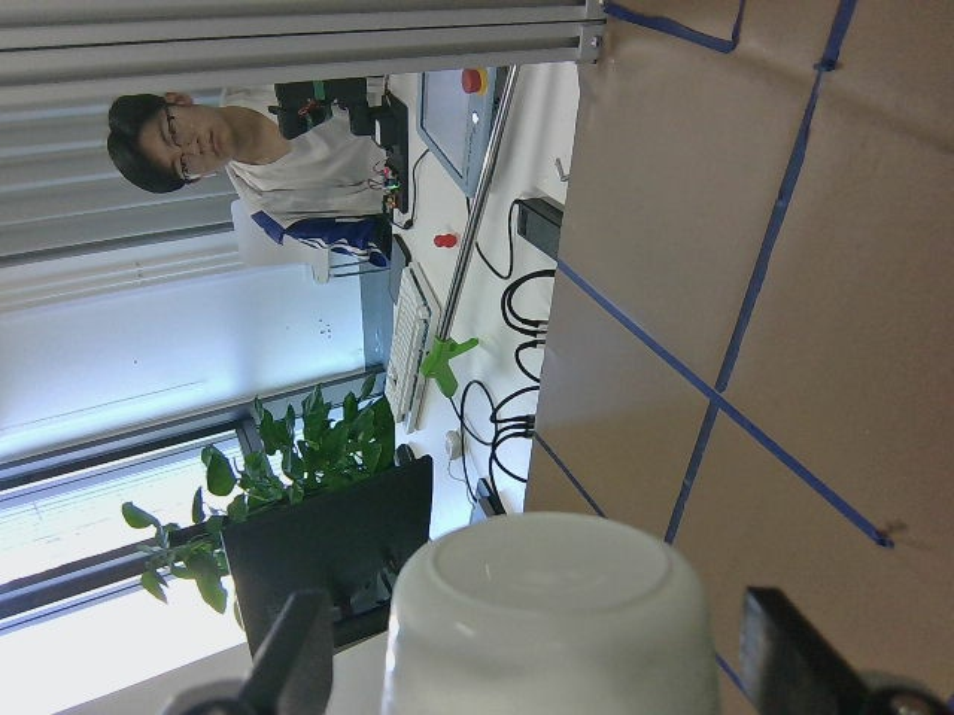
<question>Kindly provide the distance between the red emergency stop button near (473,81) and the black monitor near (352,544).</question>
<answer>693 mm</answer>
